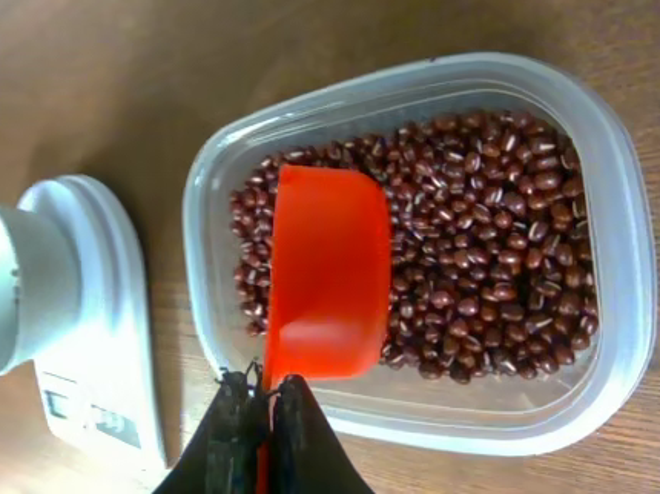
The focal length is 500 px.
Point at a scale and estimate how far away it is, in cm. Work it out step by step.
Pixel: (95, 376)
Opposite edges: (72, 175), (105, 457)
Apparent span = sqrt((105 - 72)**2 + (457 - 175)**2) = 284 px
True span ~ 21.9 cm
Distance from the camera = focal length * true span / apparent span = 500 * 21.9 / 284 = 38.6 cm
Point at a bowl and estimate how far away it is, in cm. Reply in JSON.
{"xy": [504, 416], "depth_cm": 14.4}
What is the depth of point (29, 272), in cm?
30.9
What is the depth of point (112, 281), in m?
0.339
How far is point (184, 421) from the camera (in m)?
0.344
